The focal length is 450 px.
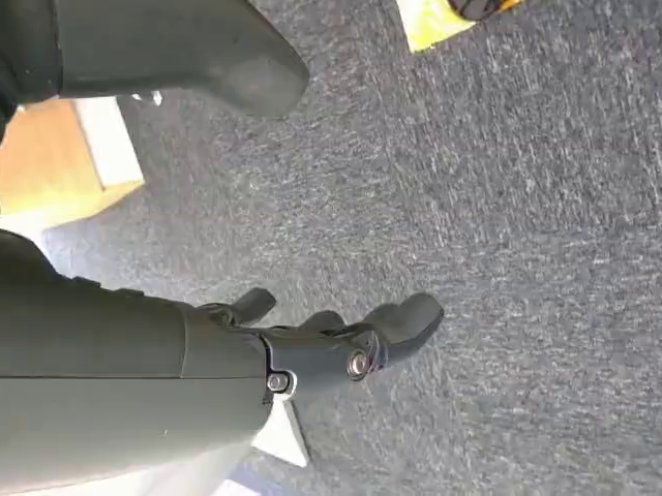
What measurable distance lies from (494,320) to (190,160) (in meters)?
0.856

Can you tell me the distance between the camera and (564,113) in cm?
60.5

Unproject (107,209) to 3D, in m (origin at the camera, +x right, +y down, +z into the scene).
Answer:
(-0.852, -0.148, 1.671)

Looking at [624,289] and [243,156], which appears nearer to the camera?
[624,289]

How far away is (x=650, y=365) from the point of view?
0.633 meters

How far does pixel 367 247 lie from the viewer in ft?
2.937

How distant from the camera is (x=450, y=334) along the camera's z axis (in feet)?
2.731

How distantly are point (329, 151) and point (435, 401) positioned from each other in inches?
21.45

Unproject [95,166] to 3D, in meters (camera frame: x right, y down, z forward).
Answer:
(-0.751, -0.259, 1.399)

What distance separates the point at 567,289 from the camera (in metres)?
0.673

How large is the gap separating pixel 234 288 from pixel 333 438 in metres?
0.484

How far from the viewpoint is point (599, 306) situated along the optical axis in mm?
652

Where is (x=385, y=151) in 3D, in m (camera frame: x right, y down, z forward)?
(0.095, -0.171, 0.798)

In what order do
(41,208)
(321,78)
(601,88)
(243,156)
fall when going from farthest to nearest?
(41,208), (243,156), (321,78), (601,88)

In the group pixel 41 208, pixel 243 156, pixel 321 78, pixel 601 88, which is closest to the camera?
pixel 601 88

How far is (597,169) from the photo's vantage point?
0.602 meters

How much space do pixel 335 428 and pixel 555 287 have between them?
70.3cm

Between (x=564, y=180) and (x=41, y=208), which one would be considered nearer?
(x=564, y=180)

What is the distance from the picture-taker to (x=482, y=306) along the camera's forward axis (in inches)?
30.47

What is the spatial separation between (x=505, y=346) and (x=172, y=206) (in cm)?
100.0

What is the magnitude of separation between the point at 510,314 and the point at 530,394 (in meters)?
0.147

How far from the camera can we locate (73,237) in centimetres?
200.8

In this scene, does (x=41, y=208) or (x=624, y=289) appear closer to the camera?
(x=624, y=289)
